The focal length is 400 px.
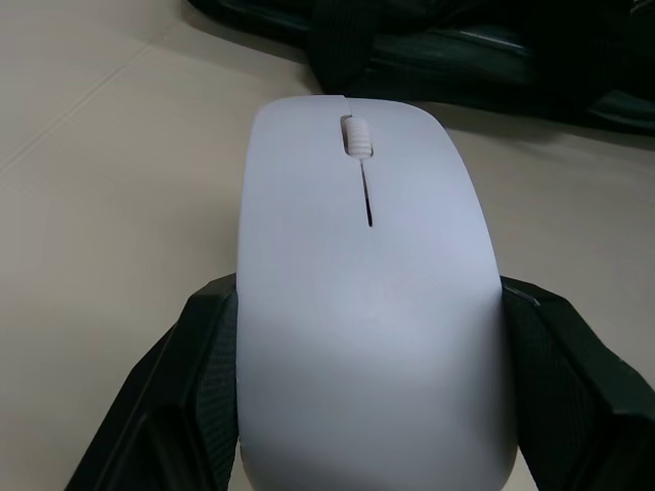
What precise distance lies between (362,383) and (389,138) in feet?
0.204

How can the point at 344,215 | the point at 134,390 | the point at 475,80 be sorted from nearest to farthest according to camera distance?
1. the point at 134,390
2. the point at 344,215
3. the point at 475,80

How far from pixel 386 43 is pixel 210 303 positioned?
0.197 meters

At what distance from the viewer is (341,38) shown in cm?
21.9

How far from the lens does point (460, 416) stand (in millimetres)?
72

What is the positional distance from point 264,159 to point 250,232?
0.074ft

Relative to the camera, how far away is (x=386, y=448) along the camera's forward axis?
0.070m

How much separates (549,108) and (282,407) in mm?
227

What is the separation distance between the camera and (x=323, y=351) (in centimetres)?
7.2

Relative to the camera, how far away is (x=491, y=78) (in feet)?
0.718

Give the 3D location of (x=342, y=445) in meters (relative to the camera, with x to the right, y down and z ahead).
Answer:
(0.003, 0.035, 0.070)

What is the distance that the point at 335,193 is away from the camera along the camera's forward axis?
0.294 ft

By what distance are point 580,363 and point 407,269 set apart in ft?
0.108

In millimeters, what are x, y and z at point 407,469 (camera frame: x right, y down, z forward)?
(14, 39, 69)

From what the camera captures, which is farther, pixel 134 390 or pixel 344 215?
pixel 344 215

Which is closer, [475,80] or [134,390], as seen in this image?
[134,390]

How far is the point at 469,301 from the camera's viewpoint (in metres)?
0.079

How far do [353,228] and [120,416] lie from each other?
0.172 ft

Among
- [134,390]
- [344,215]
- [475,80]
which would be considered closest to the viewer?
[134,390]

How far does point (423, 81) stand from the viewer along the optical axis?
225mm

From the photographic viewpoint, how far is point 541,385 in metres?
0.068

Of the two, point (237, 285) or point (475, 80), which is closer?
point (237, 285)

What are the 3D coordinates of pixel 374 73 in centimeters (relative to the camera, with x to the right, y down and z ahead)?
(2.7, -9.6, 22.6)
